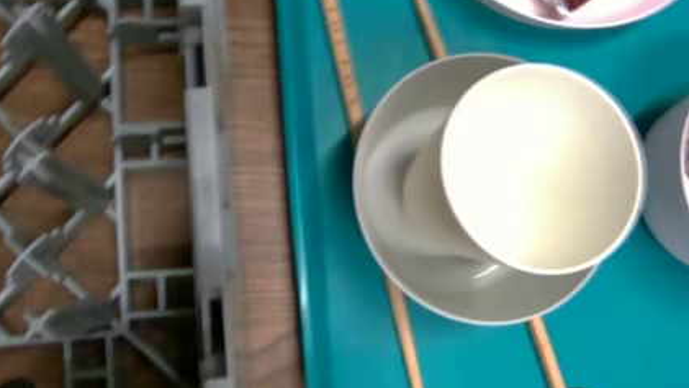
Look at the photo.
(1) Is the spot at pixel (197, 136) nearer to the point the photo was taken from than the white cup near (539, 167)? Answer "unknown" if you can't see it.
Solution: yes
